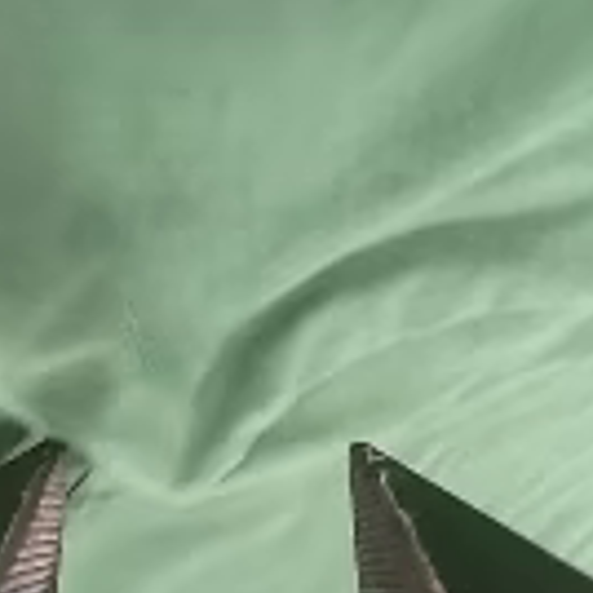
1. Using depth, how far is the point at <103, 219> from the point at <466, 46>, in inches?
Roughly 3 inches in a straight line.
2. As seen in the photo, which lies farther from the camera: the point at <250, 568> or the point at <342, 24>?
The point at <250, 568>, by depth.
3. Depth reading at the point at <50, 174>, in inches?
It's roughly 6 inches from the lens.
